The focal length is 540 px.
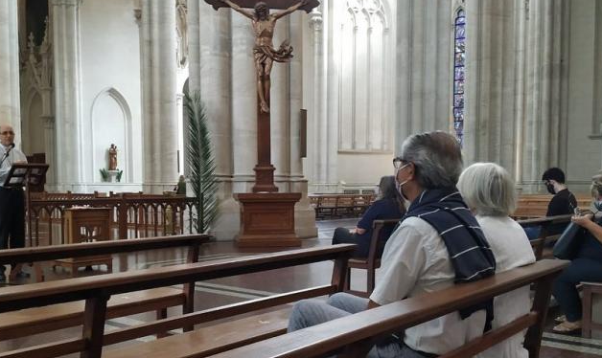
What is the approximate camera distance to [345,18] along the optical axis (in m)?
31.0

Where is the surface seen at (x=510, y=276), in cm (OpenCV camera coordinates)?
(85, 40, 225)

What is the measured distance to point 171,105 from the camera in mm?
17586

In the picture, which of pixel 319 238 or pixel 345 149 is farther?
pixel 345 149

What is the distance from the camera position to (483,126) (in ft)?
46.7

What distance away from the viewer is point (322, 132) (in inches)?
1081

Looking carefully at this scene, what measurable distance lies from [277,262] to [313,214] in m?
8.68

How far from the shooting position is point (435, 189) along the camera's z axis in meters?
2.25

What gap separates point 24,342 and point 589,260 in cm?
460

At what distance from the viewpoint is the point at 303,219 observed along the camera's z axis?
444 inches

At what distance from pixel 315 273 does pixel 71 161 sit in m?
19.5

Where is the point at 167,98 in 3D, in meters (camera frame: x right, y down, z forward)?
(-4.38, -2.65, 17.58)

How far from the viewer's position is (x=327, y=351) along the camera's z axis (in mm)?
1415

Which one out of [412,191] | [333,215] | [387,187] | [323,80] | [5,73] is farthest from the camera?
[323,80]

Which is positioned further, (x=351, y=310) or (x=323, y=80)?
(x=323, y=80)

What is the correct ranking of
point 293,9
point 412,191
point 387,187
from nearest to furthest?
1. point 412,191
2. point 387,187
3. point 293,9

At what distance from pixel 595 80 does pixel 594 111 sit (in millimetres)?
998

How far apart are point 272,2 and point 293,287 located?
198 inches

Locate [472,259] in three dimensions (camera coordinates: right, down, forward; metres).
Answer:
(0.67, 0.32, 2.15)

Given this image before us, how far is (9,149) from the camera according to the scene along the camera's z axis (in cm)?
640

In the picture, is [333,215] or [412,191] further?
[333,215]

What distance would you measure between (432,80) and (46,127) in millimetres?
18702

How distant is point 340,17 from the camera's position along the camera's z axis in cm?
3059
